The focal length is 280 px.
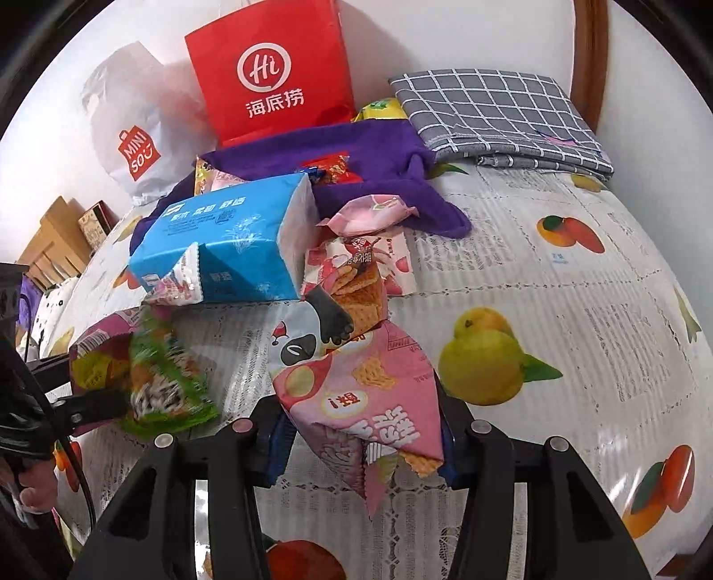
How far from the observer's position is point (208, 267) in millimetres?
168

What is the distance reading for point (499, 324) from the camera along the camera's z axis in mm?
158

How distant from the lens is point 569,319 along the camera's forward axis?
151 millimetres

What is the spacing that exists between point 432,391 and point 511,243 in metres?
0.171

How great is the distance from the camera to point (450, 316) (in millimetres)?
167

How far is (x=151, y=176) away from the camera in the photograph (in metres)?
0.348

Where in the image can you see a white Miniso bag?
(138, 134)

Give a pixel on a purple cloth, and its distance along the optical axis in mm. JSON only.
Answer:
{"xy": [357, 161], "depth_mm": 307}

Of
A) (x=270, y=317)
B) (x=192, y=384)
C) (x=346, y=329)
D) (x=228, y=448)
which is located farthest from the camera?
(x=270, y=317)

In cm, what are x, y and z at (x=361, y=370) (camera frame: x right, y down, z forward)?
(0.0, 2.1, 8.6)

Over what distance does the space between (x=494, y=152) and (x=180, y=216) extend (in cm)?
33.8

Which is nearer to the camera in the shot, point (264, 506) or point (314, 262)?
point (264, 506)

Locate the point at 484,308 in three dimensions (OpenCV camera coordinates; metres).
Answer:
(0.079, 0.003, 0.167)

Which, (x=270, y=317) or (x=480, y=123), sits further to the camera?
(x=480, y=123)

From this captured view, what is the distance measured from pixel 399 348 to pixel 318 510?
9.4 centimetres

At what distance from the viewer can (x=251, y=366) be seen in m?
0.162

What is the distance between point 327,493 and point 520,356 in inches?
5.14

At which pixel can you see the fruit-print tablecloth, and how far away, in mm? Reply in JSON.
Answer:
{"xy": [580, 313], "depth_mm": 152}

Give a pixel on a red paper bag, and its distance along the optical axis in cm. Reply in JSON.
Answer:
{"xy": [272, 76], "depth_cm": 27.9}

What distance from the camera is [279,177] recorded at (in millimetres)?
193

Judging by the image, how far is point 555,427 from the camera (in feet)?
0.366

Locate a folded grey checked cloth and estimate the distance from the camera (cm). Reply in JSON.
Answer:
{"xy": [499, 112], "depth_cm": 30.7}
